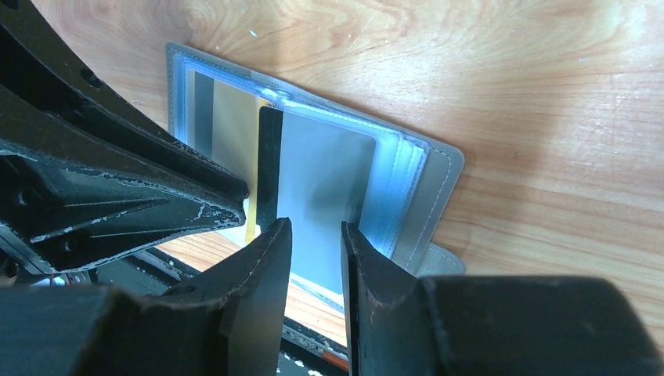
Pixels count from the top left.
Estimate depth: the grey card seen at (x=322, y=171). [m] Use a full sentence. Seen from the camera, the grey card seen at (x=322, y=171) lies at a depth of 0.15 m.
